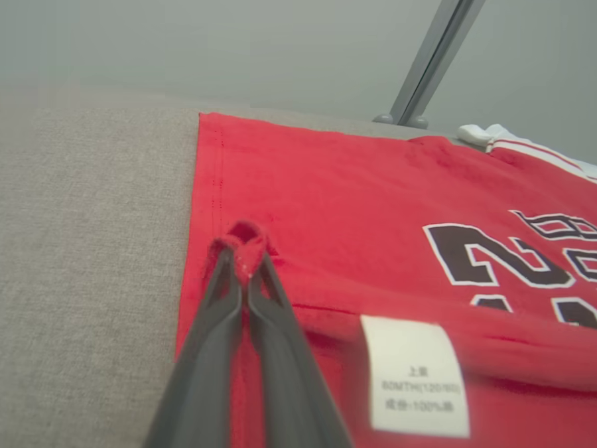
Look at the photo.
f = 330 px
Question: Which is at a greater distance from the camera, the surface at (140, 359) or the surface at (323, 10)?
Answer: The surface at (323, 10).

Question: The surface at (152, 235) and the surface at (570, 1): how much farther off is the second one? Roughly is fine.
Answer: ~38 centimetres.

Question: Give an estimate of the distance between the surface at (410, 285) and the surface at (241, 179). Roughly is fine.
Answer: ~12 centimetres.

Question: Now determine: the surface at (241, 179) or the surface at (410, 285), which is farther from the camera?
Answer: The surface at (241, 179).

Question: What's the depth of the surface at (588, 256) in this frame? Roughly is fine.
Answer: ~23 centimetres.

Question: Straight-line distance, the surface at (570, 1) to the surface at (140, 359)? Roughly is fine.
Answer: ~77 centimetres.

